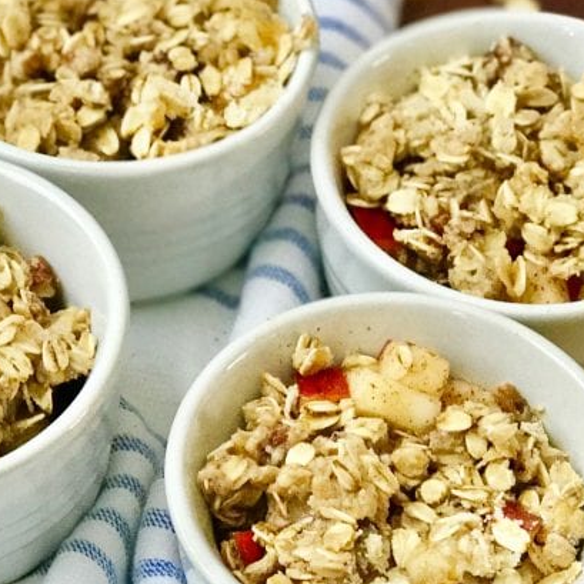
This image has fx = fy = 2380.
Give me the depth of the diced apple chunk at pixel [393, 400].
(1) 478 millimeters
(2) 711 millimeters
(1) 478 millimeters
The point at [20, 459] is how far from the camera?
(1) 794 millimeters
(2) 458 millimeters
(2) 458 millimeters
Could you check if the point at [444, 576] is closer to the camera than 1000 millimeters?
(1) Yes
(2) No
(1) Yes
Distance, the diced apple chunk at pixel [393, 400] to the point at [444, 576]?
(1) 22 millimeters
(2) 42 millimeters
(2) 42 millimeters
